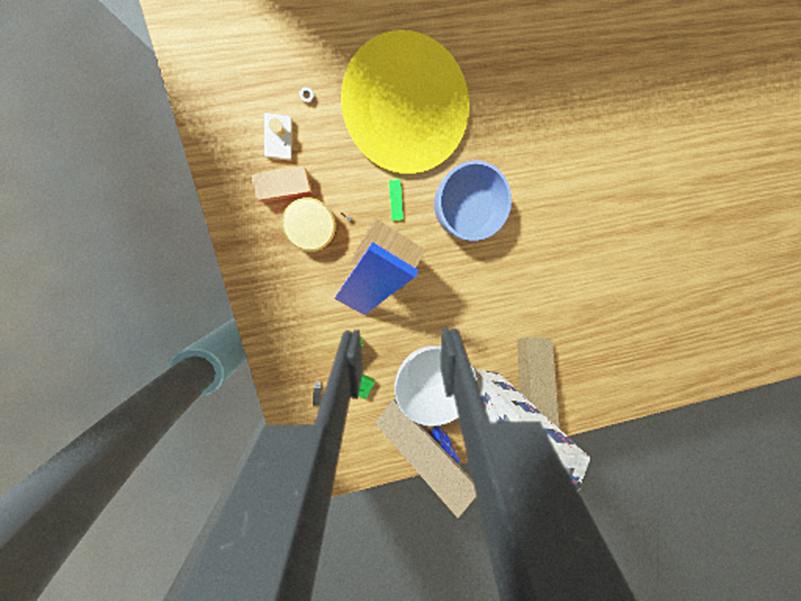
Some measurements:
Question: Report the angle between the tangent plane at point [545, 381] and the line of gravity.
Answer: Around 66°.

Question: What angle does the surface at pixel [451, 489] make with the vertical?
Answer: Around 50°.

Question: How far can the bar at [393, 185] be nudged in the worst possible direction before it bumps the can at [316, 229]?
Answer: Around 96 millimeters.

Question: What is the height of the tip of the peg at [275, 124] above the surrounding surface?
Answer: Around 22 millimeters.

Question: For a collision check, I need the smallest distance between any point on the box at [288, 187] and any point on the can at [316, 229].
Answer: Around 9 millimeters.

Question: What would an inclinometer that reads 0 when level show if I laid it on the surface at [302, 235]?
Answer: Around 0°.

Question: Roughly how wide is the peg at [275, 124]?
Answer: Around 20 millimeters.

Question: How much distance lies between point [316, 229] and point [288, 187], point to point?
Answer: Around 77 millimeters.

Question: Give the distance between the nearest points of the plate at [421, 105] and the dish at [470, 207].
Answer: Around 23 millimeters.

